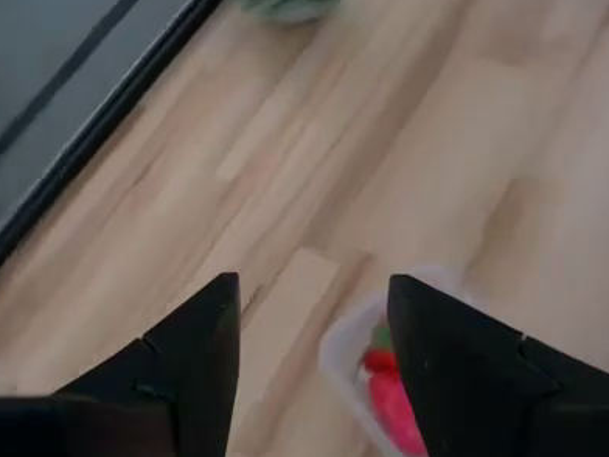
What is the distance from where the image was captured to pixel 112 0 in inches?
74.18

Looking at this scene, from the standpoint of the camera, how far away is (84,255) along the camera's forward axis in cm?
48.6

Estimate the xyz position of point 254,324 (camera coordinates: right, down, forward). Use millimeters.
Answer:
(-45, 84, 445)

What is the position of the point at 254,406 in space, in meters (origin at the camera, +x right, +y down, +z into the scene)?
(-0.043, 0.147, 0.419)

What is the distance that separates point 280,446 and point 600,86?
0.445 m

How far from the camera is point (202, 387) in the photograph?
2.85 inches

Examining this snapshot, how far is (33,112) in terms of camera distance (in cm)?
171.3

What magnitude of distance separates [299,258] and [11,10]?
2.098 metres

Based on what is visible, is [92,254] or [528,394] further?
[92,254]

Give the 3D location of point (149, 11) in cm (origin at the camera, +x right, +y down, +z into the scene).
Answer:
(-57.8, -81.0, 181.5)

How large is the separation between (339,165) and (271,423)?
243 millimetres

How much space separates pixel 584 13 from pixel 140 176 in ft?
1.613

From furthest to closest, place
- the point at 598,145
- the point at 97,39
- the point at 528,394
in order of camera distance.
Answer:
1. the point at 97,39
2. the point at 598,145
3. the point at 528,394

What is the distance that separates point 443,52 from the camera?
533 mm

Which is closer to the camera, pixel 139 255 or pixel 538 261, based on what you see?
pixel 538 261

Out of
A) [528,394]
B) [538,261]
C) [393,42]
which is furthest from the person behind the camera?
[393,42]

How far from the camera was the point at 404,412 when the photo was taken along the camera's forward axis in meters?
0.364

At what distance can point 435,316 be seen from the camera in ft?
0.277

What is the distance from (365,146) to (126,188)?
24.8 centimetres

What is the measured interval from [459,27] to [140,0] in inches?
65.11

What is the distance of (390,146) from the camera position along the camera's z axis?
1.631ft

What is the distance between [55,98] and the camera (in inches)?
67.43

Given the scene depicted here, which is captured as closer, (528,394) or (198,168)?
(528,394)
